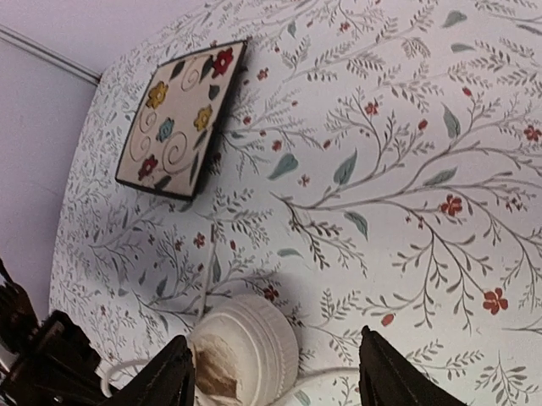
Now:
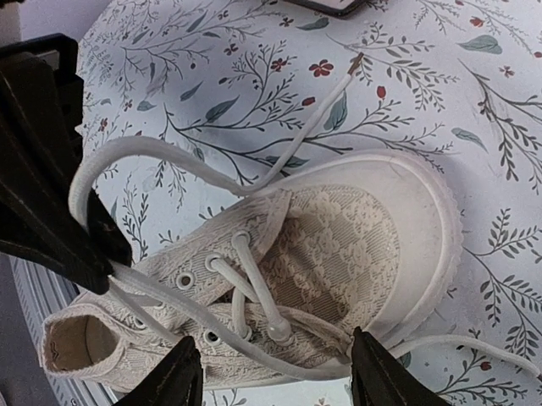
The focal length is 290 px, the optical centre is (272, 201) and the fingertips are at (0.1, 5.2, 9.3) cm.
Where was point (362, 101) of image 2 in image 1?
[225, 256]
